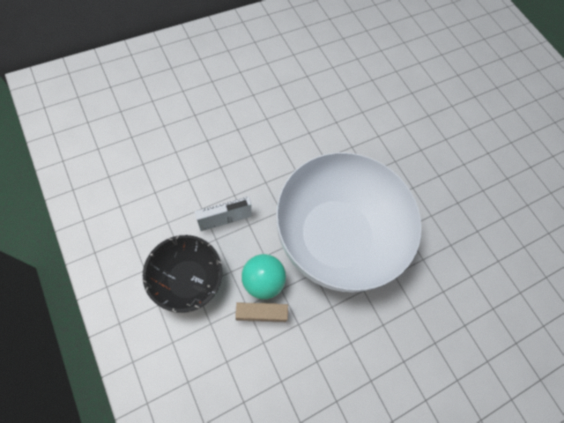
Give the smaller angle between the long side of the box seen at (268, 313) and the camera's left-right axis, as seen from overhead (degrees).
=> 1°
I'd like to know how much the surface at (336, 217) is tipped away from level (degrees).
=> 0°
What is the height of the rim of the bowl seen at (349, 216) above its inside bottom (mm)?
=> 66 millimeters
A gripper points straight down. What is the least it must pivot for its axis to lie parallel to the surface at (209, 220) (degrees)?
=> 1°
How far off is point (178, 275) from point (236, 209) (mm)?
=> 115 millimeters
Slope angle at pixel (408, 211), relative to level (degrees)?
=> 79°
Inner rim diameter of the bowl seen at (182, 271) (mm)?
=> 87 millimeters
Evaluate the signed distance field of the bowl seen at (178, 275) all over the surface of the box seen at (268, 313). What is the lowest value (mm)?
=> 27 millimeters
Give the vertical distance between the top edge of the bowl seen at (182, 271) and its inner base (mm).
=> 41 millimeters
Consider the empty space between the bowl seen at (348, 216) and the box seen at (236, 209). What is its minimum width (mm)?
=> 35 millimeters
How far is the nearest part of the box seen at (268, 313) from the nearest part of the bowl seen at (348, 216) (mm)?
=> 41 millimeters
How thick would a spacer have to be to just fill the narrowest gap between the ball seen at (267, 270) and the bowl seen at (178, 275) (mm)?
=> 23 millimeters
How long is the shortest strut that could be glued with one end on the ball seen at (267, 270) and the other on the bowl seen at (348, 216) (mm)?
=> 11 millimeters
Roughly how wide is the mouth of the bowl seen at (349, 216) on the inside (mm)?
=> 180 millimeters
